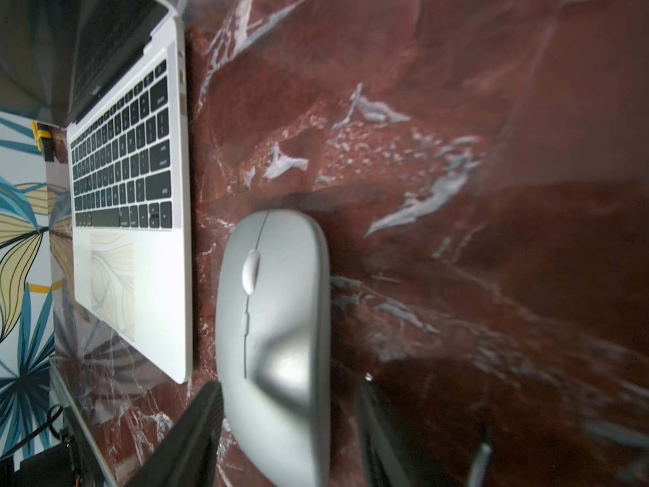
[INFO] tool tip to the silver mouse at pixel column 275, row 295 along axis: 0.7 inches
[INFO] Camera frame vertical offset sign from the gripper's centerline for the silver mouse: Up
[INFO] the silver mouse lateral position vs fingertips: 0.2 inches left
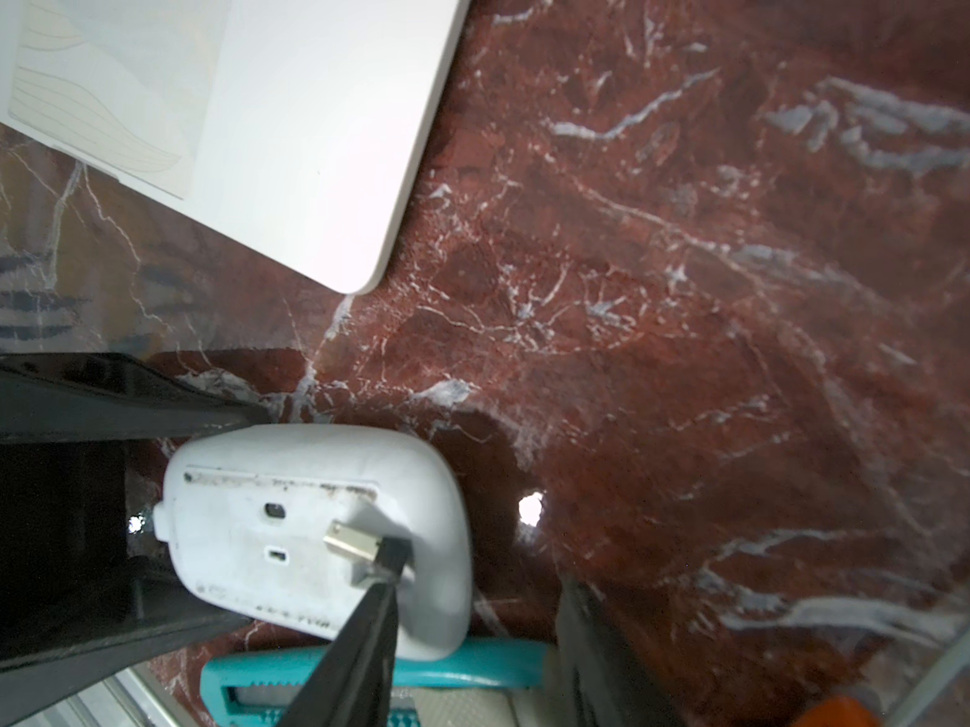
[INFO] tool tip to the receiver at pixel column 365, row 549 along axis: 0.3 inches
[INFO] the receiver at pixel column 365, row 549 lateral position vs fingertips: 1.1 inches left
